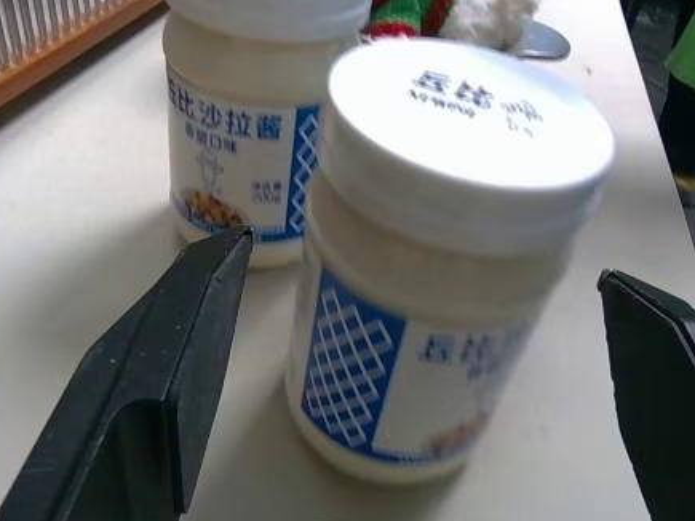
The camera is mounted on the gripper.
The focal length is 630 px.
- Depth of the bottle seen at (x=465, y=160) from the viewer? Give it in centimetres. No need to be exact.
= 12
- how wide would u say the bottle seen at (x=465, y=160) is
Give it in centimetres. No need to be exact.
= 6
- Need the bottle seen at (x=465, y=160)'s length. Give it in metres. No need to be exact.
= 0.12
